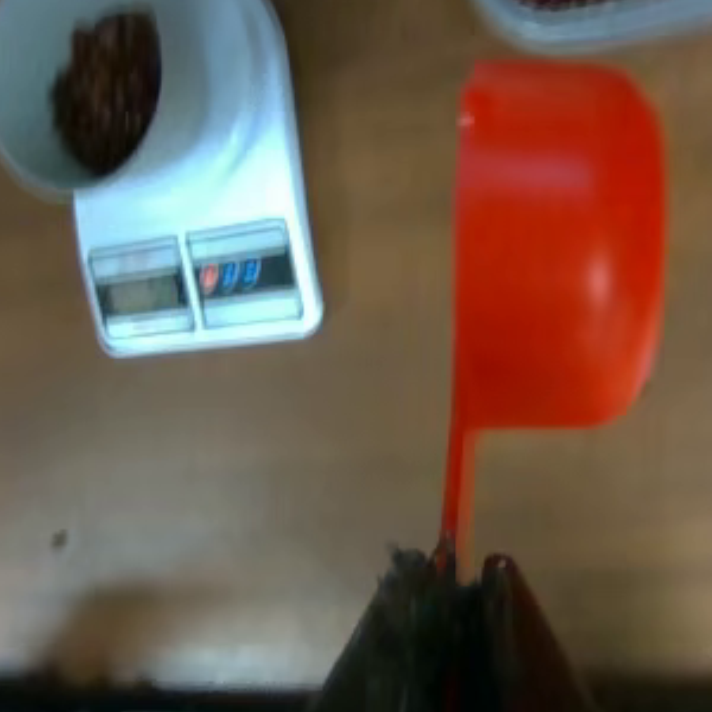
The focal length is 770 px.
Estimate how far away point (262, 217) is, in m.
0.421
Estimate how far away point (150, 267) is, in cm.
45.2
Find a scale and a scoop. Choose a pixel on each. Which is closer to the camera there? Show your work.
Scale: pixel (198, 264), depth ≈ 44.0 cm
Scoop: pixel (561, 153), depth ≈ 10.0 cm
Depths: 10.0 < 44.0
Closer: scoop
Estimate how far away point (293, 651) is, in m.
0.454
